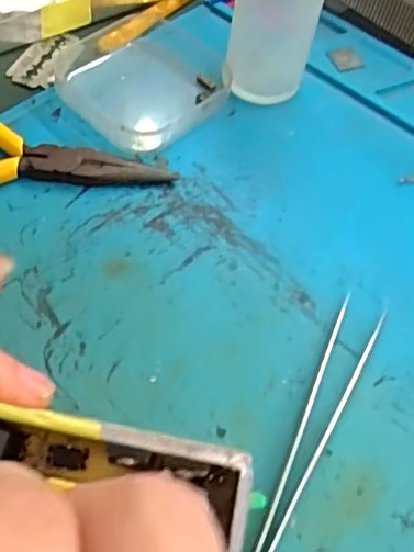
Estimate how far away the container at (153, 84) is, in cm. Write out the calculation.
Edge pixels: (56, 90), (229, 90)
Physical size ~ 7.6 cm
Size in pixels = 229 - 56 = 173 px
Focal length ~ 680 px
Depth = focal length * physical size / size in pixels = 680 * 7.6 / 173 = 29.9 cm
